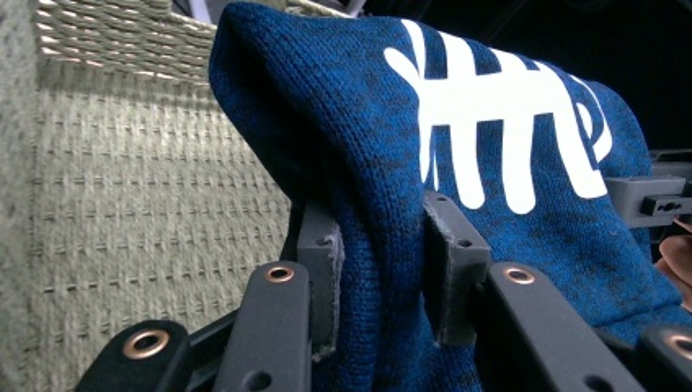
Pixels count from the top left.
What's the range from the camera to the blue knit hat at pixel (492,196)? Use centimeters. 14.6
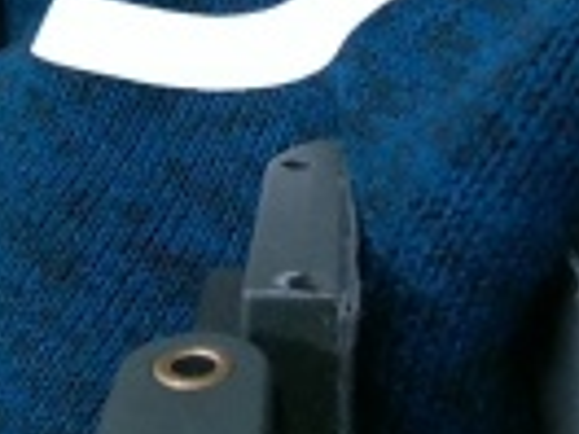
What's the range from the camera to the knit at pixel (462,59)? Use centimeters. 8.9
